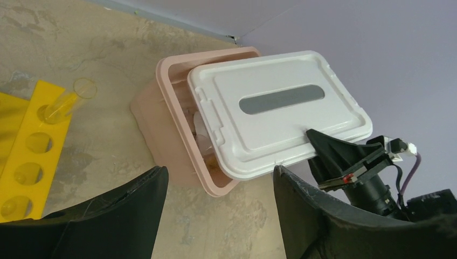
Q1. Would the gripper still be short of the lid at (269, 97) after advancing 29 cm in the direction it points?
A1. no

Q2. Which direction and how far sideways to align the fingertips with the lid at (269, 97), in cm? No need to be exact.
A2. 7 right

